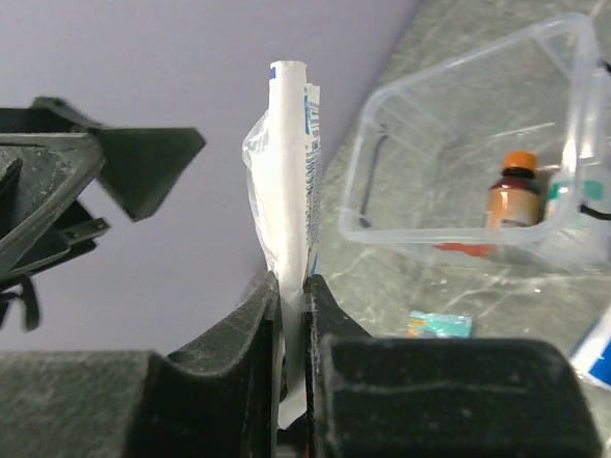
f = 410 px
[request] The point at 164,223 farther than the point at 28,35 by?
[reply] Approx. 16.6 cm
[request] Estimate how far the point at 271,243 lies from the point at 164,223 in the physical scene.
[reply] Approx. 55.9 cm
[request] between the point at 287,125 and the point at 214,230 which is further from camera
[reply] The point at 214,230
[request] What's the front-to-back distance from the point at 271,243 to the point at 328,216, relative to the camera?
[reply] Approx. 51.5 cm
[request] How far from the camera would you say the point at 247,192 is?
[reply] Approx. 67.2 cm
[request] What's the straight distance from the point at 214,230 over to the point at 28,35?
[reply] Approx. 34.9 cm
